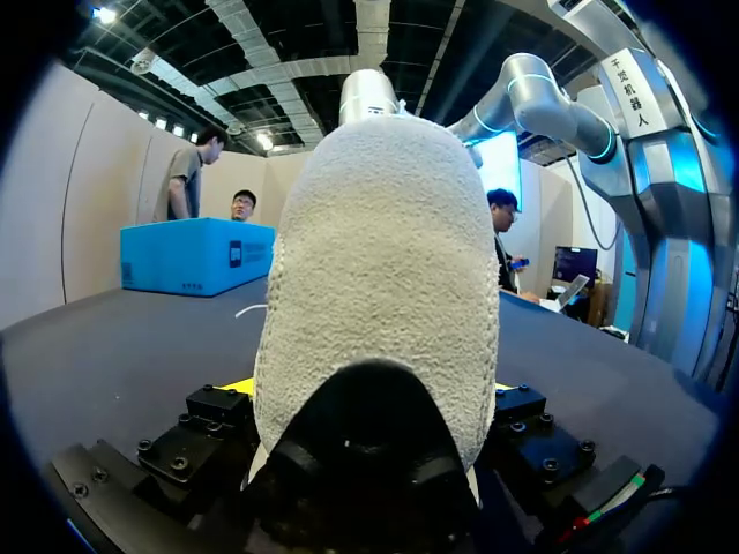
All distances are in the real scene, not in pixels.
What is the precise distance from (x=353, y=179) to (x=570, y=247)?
8.950ft

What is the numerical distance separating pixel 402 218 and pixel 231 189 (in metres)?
2.825

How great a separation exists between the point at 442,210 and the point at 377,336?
39 millimetres

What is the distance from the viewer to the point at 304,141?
492.8cm

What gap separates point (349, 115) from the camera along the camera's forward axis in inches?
12.05

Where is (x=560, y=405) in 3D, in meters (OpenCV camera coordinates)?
(0.136, 0.087, 0.115)

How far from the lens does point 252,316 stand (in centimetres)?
29.3

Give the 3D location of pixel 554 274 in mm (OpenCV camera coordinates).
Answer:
(2016, -89, 2063)

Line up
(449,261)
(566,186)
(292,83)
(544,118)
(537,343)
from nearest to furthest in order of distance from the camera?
(449,261), (537,343), (544,118), (566,186), (292,83)

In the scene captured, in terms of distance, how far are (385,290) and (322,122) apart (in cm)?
591.4

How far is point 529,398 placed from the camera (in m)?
0.063

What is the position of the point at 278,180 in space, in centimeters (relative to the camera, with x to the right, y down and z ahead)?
(-100.3, -115.4, 247.4)

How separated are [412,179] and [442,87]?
5.122 m

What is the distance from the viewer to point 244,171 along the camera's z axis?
2.298 m

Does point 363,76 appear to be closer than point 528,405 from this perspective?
No

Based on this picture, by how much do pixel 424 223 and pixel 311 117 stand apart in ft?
17.866

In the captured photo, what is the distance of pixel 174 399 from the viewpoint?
0.107 metres

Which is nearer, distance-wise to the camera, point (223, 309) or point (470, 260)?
point (470, 260)

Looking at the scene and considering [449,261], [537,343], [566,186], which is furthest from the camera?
[566,186]

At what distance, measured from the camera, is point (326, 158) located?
0.069 metres

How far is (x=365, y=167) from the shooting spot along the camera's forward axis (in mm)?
65

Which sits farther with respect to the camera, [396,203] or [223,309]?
[223,309]

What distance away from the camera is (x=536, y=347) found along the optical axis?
21.8cm
